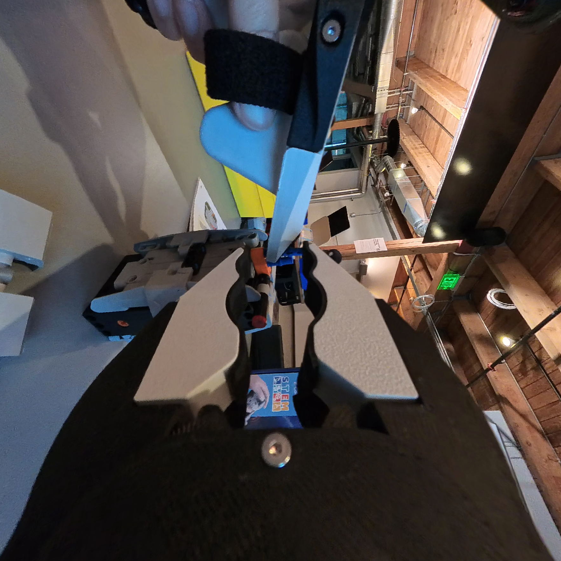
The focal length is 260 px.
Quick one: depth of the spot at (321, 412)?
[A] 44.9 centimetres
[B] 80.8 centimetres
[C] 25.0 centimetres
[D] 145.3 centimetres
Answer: C
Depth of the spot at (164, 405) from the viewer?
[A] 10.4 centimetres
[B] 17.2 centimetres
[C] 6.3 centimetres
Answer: C
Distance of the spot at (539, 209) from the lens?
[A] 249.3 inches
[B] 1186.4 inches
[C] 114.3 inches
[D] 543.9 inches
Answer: C
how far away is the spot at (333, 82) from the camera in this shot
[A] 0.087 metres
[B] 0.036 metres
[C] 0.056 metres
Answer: A
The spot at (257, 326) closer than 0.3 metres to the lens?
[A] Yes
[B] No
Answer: A
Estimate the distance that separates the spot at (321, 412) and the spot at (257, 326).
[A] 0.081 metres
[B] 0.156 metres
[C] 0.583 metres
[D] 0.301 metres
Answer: B
